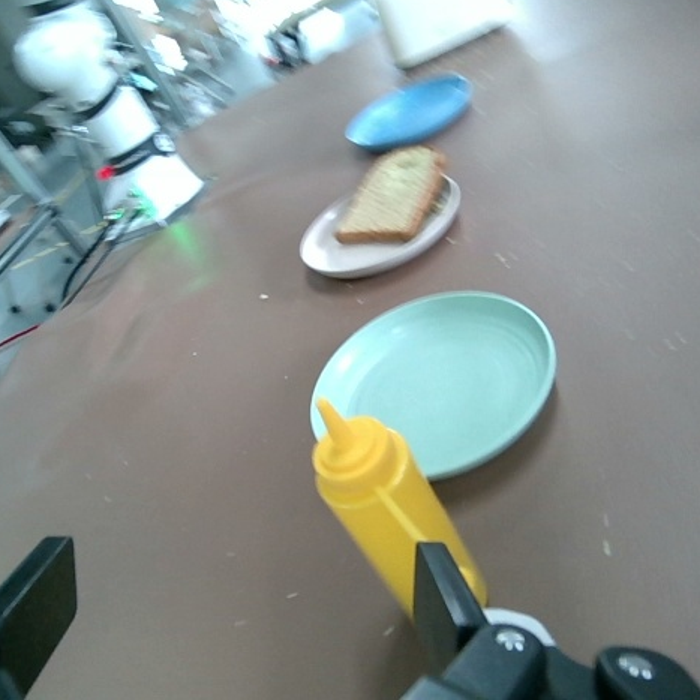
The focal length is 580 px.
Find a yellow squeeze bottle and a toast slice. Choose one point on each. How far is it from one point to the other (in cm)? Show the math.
Yellow squeeze bottle: at (369, 481), depth ≈ 25.0 cm
Toast slice: at (390, 206), depth ≈ 69.3 cm
Offset across the image ≈ 23.9 cm
Depth offset = 69.3 − 25.0 = 44.3 cm
Distance = √(offset across the image² + depth offset²) = √(23.9² + 44.3²) = 50.3 cm
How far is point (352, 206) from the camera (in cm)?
76.7
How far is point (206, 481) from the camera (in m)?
0.528
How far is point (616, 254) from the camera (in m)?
0.491
